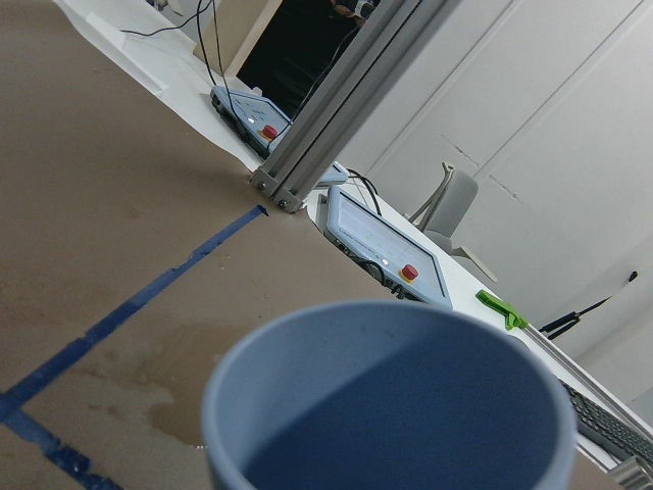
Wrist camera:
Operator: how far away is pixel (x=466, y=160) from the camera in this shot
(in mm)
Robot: 2397 mm
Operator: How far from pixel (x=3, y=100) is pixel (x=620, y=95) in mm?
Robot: 2445 mm
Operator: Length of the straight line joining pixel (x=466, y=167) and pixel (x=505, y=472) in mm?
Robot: 2416 mm
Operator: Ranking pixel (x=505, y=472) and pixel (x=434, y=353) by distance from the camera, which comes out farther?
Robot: Pixel (x=434, y=353)
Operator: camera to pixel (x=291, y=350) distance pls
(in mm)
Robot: 144 mm
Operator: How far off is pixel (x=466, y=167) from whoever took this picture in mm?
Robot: 2409 mm
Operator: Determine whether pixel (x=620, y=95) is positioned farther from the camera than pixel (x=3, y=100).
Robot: Yep
